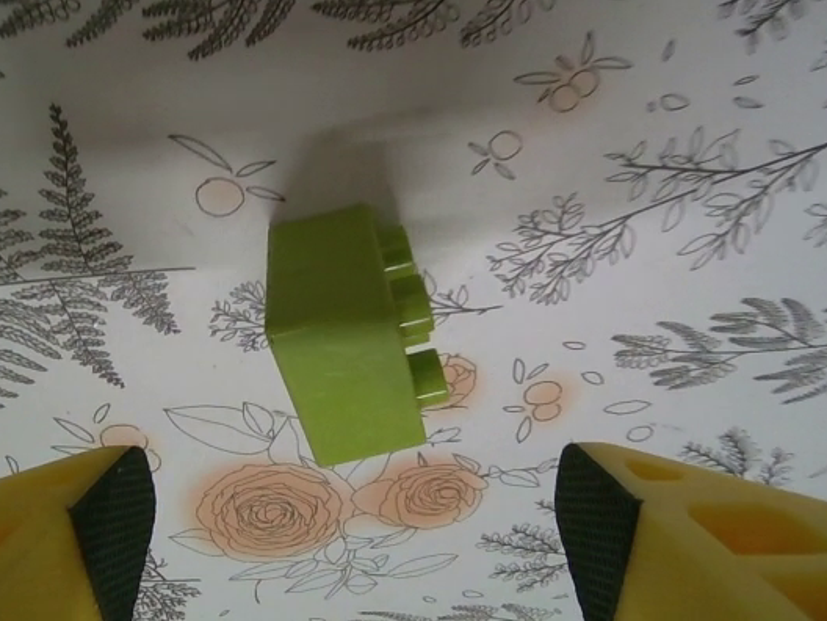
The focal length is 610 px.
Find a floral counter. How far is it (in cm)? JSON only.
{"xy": [652, 76], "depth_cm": 10.5}
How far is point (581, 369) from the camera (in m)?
0.139
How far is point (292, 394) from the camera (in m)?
0.094
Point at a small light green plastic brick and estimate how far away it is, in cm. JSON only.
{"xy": [339, 334], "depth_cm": 8.9}
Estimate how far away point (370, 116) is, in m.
0.105
